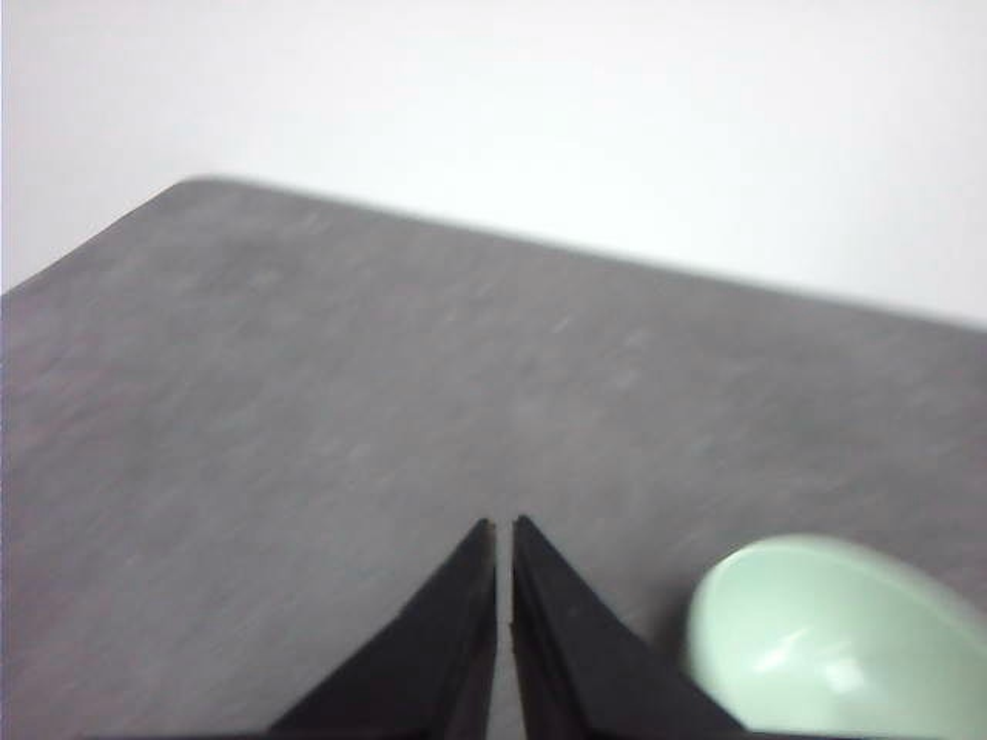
The horizontal offset in the image from the tool tip to the green bowl at (818, 635) is 13.7cm to the right.
Depth-wise, along the approach, the green bowl at (818, 635) lies in front of the fingers by 14.6cm.
Going by the hand-eye camera, the hand must shift toward the green bowl at (818, 635) down.
